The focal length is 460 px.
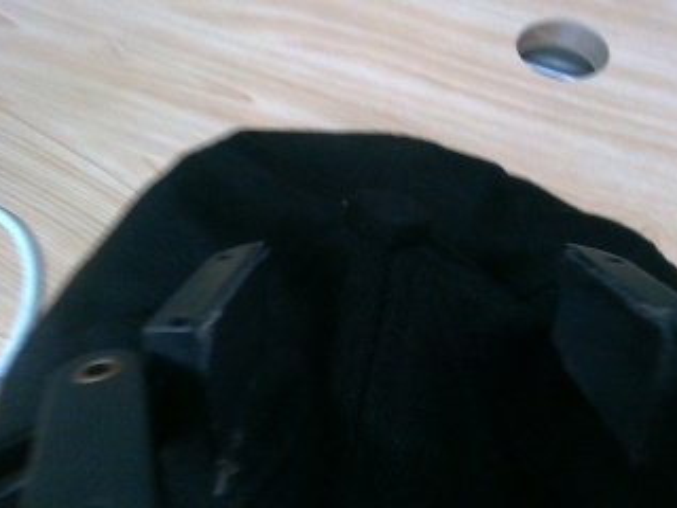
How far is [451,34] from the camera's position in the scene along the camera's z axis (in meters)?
0.27

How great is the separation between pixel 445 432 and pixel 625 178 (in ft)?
0.54

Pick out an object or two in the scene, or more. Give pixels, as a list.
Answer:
- black cap (394,276)

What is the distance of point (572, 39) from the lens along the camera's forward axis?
0.862ft

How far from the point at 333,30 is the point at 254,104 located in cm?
7.4

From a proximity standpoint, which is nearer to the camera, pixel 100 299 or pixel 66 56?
pixel 100 299

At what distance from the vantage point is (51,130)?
0.26 m

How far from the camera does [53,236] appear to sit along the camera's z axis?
0.22 meters

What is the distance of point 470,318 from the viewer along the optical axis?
0.455ft

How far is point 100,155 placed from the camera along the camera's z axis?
0.24 metres

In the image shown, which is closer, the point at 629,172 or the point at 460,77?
the point at 629,172

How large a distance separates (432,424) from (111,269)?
0.345 feet

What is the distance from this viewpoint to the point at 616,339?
0.08 meters

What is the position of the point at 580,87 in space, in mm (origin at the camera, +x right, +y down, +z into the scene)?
(130, -89, 238)

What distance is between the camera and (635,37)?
0.25m

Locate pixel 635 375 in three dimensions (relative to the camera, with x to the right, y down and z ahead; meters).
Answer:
(0.049, 0.020, 0.072)

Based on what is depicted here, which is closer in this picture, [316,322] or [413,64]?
[316,322]

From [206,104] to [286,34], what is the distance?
0.232 feet
